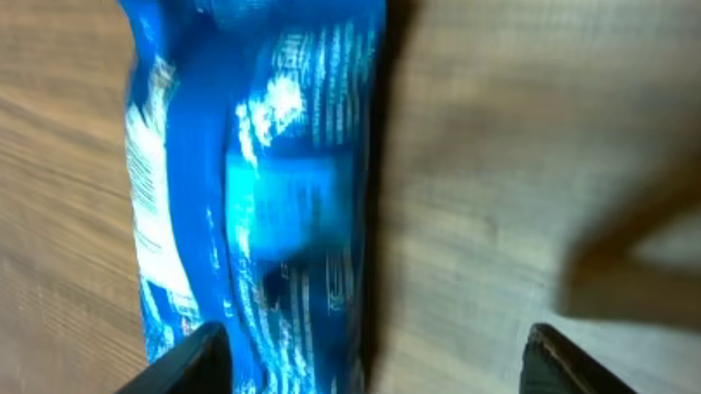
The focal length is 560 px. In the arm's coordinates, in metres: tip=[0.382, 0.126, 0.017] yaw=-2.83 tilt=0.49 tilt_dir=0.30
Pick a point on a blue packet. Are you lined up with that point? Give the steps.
Blue packet: at (257, 33)
Where the gripper would land: (429, 275)
Offset right in the image ≈ -0.027 m
Offset up in the image ≈ 0.049 m
Image right, in the arm's axes = (cos(yaw), sin(yaw)) = (cos(-2.83), sin(-2.83)) = (-0.952, -0.307)
Image up, in the arm's axes = (-sin(yaw), cos(yaw)) = (0.307, -0.952)
Move = offset right * image right + offset up * image up = -0.027 * (-0.952, -0.307) + 0.049 * (0.307, -0.952) = (0.041, -0.038) m
New position = tip + move = (0.382, 0.126) + (0.041, -0.038) = (0.423, 0.088) m
Distance to move = sqrt(0.041^2 + (-0.038)^2) = 0.056 m
Lined up (within 0.02 m)? 0.056 >= 0.02, so no
